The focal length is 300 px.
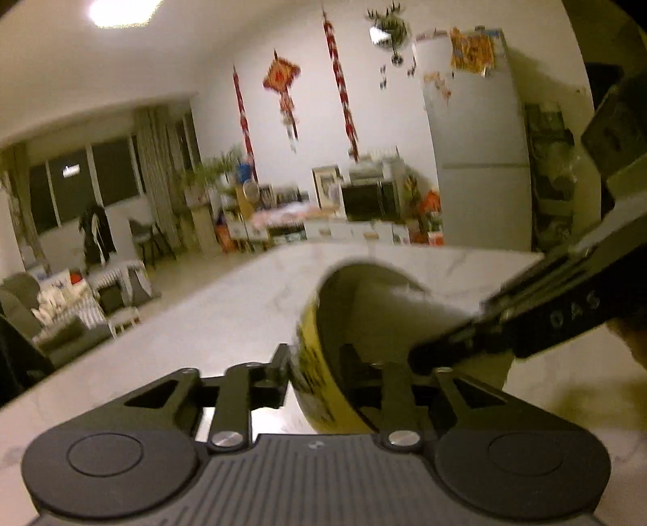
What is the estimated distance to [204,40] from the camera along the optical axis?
2371 mm

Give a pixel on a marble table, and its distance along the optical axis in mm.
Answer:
(194, 324), 341 mm

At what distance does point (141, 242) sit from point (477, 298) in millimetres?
4231

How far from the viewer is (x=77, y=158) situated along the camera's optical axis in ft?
9.701

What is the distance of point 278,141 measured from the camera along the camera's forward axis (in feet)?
9.029

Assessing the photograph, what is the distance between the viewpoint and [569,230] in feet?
4.163

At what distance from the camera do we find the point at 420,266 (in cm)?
37.2

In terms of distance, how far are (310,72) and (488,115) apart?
170.2cm

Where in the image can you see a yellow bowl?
(311, 364)

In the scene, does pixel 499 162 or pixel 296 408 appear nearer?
pixel 296 408

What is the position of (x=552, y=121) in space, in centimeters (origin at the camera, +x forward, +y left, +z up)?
(116.4, -138.2, 92.8)

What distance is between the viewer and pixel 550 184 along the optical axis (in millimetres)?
1279

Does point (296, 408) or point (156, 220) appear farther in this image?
point (156, 220)

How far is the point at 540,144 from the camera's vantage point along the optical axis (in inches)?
49.19

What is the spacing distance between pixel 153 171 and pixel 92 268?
191.0 centimetres

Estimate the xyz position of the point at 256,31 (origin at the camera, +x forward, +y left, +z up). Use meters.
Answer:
(2.289, 0.623, 2.576)

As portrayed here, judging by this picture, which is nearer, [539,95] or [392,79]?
[539,95]

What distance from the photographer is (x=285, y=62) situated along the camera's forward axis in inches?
90.03

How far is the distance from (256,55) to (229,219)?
1.886 m
